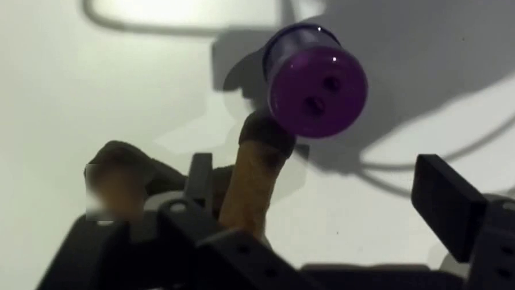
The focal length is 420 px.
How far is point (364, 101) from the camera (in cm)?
18.6
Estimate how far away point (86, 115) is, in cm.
25.5
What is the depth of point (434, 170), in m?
0.146
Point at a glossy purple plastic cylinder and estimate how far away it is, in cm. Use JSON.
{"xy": [318, 91], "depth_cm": 18.3}
